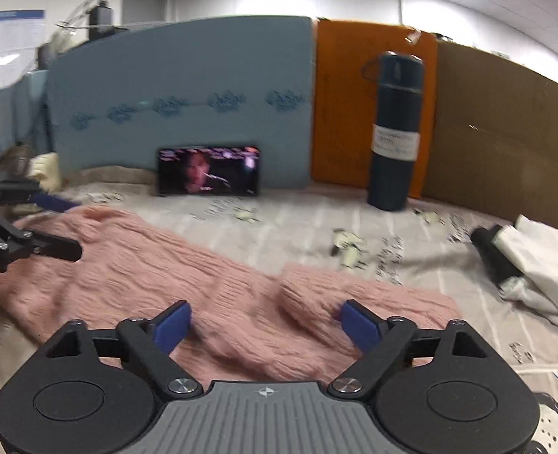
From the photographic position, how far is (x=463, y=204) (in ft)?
1.37

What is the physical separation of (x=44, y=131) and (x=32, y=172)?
145 mm

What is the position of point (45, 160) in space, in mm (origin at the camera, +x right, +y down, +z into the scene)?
(-420, -127, 365)

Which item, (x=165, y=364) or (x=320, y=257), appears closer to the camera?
(x=165, y=364)

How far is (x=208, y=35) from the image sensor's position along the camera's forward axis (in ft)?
1.08

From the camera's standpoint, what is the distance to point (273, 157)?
421 millimetres

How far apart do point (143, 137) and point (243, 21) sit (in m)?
0.24

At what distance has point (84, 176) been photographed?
0.40 meters

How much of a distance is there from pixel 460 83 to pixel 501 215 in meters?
0.24

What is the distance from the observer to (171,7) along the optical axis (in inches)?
119.07

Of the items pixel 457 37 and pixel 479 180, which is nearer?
pixel 479 180

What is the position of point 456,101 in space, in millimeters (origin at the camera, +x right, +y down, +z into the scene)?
(286, -203, 351)

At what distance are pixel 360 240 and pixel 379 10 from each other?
407.2 cm

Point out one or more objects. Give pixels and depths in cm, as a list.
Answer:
- blue panel (183, 100): 37.4 cm
- dark flask (395, 132): 33.8 cm
- cream garment (45, 168): 36.0 cm
- phone (208, 170): 40.6 cm

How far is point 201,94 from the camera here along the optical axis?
371 mm

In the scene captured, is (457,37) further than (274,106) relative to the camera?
Yes

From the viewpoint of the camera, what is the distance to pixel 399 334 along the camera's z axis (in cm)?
7.8

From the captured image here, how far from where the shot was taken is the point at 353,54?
1.161 feet
